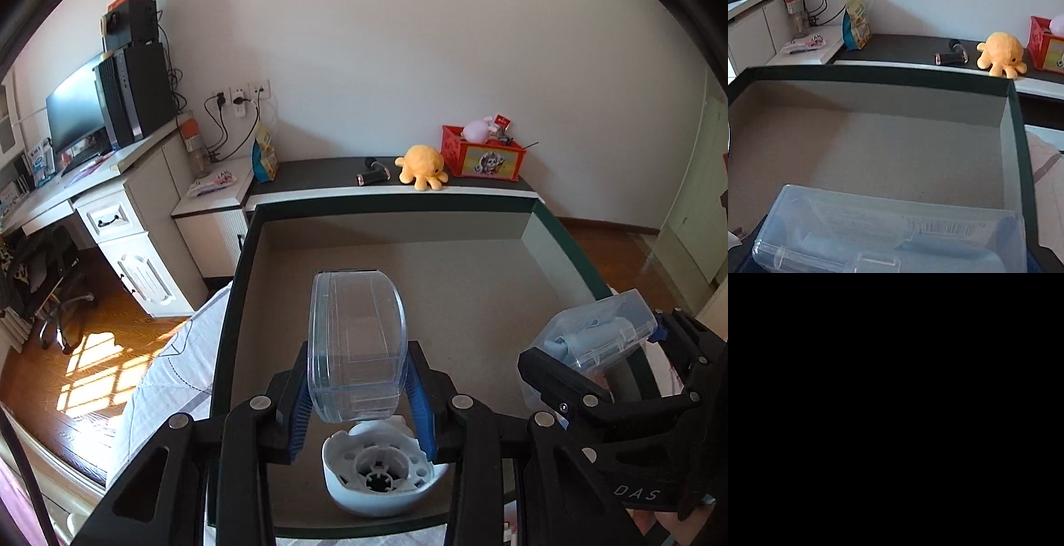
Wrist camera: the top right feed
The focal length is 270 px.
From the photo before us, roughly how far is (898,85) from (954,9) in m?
1.01

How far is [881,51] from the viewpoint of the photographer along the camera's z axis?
1.10m

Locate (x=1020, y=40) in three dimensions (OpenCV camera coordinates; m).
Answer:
(0.570, -0.444, 1.091)

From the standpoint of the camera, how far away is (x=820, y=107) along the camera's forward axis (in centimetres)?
28.5

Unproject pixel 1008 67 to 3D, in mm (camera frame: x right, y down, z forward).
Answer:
(408, -249, 894)

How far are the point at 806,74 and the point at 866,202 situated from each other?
8.16 inches

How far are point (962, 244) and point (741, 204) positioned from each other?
197 millimetres

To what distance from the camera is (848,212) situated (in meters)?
0.09

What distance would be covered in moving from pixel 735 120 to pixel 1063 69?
1106 mm

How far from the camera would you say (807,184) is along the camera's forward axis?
0.21 m

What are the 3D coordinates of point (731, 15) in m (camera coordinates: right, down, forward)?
(-0.602, -0.453, 0.789)

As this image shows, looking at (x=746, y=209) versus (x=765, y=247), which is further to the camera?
(x=746, y=209)

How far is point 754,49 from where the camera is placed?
3.153 ft

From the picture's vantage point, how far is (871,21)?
3.970ft

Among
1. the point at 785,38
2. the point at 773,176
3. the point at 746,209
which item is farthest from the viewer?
the point at 785,38

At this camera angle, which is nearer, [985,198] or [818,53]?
[985,198]

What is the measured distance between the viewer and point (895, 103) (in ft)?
0.86

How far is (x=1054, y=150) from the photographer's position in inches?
9.12

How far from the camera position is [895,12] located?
1.15m

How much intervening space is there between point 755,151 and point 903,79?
6.37 inches

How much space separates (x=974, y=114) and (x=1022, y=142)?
3.34 inches

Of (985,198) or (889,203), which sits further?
(985,198)

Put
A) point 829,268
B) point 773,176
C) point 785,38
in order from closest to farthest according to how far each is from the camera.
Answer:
point 829,268 < point 773,176 < point 785,38
